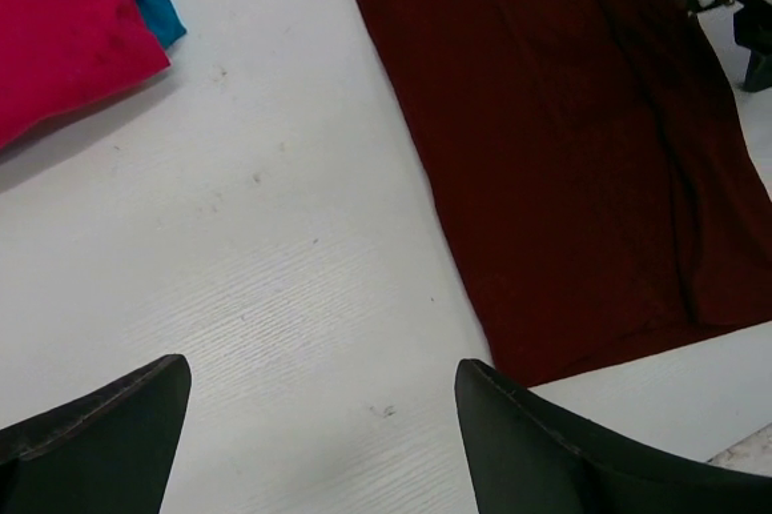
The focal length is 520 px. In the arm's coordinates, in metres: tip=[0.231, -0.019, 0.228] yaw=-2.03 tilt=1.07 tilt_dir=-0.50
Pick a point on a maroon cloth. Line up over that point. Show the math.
Maroon cloth: pixel (604, 208)
Going straight down, the gripper lands at: (311, 390)
Offset right in the picture ≈ 0.219 m
Offset up in the picture ≈ 0.135 m
Picture right, in the arm's axes = (cos(yaw), sin(yaw)) = (cos(-2.03), sin(-2.03)) = (-0.443, -0.896)
Picture up, in the arm's axes = (-sin(yaw), cos(yaw)) = (0.896, -0.443)
Move = offset right * picture right + offset up * picture up = 0.219 * (-0.443, -0.896) + 0.135 * (0.896, -0.443) = (0.024, -0.256) m
Goal = tip + move = (0.231, -0.019) + (0.024, -0.256) = (0.255, -0.275) m
Length of the move = sqrt(0.024^2 + (-0.256)^2) = 0.257 m
Lined up before moving (within 0.02 m)? 0.257 >= 0.02, so no
